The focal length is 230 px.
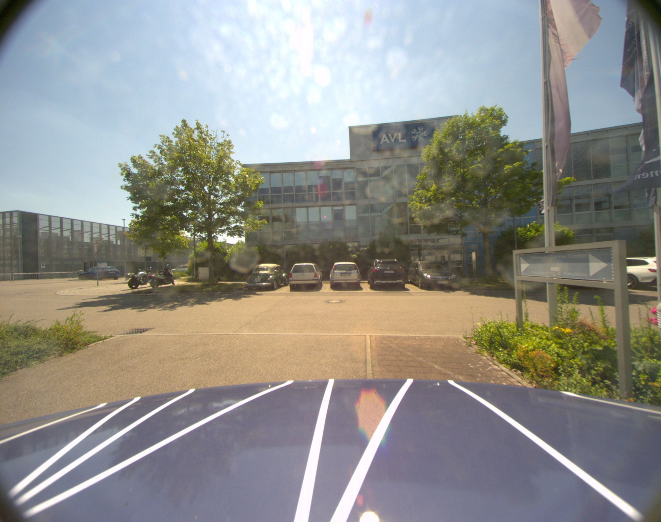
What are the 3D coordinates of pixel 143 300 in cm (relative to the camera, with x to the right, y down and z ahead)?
(-869, 171, 1073)

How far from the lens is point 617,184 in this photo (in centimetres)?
1922

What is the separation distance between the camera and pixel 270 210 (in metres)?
22.6

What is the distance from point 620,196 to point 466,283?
2076 cm

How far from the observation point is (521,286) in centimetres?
362

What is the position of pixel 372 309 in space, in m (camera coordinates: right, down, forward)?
(1.47, 1.64, 8.26)

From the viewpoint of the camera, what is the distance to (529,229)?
56.4 feet

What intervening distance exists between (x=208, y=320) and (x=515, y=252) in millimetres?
19864

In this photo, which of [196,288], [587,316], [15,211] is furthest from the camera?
[15,211]

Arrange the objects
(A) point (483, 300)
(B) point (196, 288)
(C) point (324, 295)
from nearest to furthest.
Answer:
1. (A) point (483, 300)
2. (C) point (324, 295)
3. (B) point (196, 288)

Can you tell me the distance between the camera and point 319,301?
993cm

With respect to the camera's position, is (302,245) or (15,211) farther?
(15,211)

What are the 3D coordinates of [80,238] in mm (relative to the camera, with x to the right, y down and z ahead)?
(-39190, -3972, 36276)

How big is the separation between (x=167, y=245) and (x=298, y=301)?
19.0m

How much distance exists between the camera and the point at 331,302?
976 centimetres

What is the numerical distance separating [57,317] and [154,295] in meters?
4.16

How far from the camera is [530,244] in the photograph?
16.5 m

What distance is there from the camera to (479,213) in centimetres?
1157

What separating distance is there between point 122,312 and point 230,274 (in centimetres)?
1047

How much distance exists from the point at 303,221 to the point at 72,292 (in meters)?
16.7

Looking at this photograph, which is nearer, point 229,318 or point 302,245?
point 229,318

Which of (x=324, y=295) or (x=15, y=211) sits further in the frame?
(x=15, y=211)

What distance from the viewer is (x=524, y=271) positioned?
11.8 ft
